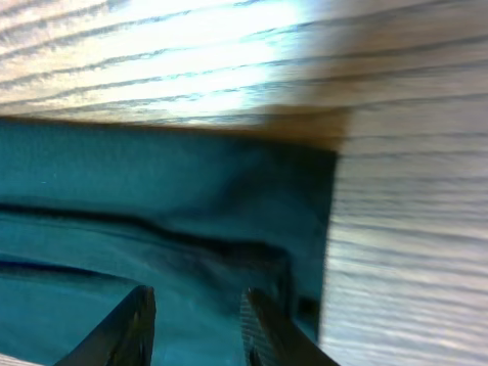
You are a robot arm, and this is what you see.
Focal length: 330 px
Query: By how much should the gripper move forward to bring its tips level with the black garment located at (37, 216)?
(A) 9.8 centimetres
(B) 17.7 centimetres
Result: (A)
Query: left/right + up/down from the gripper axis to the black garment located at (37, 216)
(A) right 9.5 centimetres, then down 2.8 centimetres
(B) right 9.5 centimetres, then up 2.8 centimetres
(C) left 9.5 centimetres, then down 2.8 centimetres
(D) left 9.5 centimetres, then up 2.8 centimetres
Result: (C)
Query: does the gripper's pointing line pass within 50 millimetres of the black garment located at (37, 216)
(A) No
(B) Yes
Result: (A)
